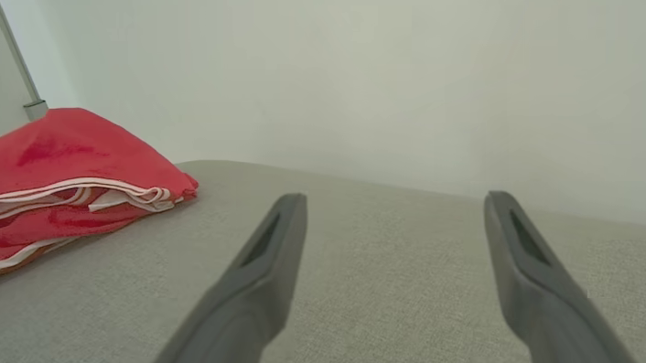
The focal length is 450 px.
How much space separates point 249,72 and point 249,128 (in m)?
0.099

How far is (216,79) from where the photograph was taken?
78.4cm

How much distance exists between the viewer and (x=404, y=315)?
0.284 meters

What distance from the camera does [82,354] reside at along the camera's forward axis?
32.4 centimetres

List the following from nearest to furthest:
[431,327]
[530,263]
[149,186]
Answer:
1. [530,263]
2. [431,327]
3. [149,186]

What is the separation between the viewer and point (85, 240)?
18.70 inches

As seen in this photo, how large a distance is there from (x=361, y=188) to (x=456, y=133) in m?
0.164

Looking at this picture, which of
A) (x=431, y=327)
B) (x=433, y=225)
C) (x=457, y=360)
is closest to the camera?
(x=457, y=360)

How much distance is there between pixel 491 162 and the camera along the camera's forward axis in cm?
53.6

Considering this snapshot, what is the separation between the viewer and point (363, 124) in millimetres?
636

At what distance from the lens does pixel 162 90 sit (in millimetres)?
884

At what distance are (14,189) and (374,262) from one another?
0.332 metres

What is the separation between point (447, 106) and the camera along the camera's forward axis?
0.542 metres

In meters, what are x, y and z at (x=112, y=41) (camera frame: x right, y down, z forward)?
(-0.394, -0.266, 0.916)

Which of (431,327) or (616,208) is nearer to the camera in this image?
(431,327)

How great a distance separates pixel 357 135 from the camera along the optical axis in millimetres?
651

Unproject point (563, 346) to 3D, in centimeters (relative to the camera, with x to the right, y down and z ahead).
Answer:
(3.7, 2.6, 6.5)

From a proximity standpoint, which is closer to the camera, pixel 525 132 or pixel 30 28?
pixel 525 132

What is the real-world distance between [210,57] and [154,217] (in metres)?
0.372

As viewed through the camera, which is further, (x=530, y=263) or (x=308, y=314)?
(x=308, y=314)

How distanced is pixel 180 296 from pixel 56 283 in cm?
13.0

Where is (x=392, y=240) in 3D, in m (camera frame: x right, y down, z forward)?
(0.056, 0.048, 0.363)

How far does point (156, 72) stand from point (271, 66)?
28.6cm
